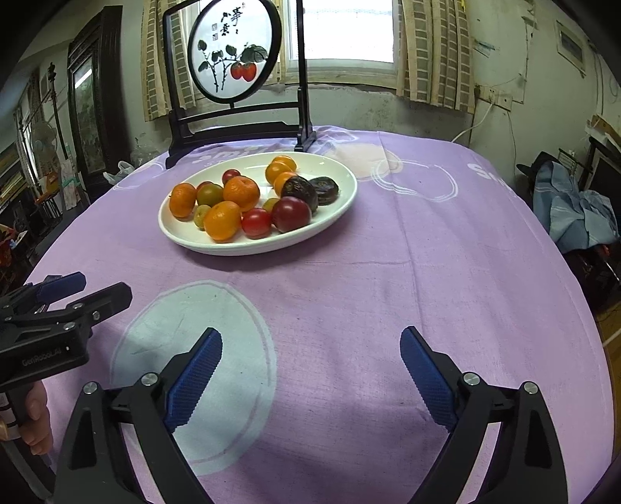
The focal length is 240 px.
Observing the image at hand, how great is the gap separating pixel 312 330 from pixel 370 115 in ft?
3.520

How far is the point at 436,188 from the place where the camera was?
1.056ft

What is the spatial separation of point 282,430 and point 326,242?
18.1 centimetres

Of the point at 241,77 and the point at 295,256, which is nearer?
the point at 295,256

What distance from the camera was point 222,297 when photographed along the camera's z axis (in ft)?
0.655

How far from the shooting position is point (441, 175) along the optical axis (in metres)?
0.353

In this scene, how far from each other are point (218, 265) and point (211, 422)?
0.149 m

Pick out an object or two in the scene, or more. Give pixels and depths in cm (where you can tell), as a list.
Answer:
- round painted screen (232,54)
- white plate (217,246): 19.3 cm

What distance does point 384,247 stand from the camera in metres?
0.238

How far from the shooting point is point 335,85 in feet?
2.774

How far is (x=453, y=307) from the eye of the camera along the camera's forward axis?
0.178 metres

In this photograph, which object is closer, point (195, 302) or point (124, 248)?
point (195, 302)

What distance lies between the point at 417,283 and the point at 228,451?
201 mm

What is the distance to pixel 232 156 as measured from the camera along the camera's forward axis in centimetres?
44.7

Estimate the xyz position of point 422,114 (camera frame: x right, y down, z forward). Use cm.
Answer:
(50.2, -67.8, 84.4)

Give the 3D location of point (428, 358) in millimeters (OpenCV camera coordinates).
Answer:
(46, 38, 82)

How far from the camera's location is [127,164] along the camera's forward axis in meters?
0.905
